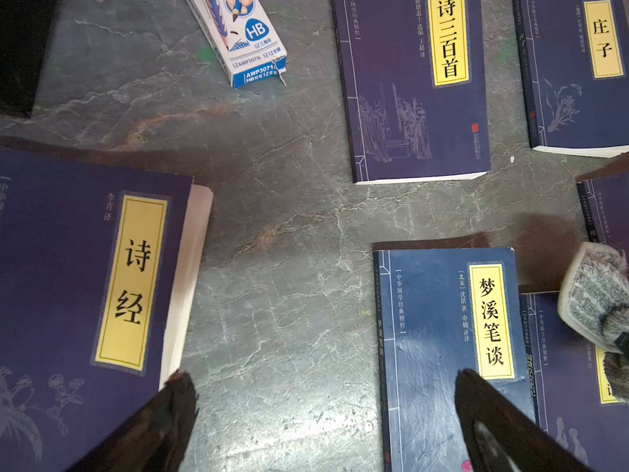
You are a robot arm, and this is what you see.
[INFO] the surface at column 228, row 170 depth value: 20.6 centimeters
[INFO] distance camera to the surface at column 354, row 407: 20.9 centimeters
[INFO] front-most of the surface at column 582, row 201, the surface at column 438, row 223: the surface at column 438, row 223
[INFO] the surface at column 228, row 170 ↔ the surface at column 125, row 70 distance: 9.6 centimeters
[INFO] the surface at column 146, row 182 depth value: 16.3 centimeters
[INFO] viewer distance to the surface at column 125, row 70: 19.6 centimeters
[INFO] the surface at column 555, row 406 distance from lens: 24.5 centimeters
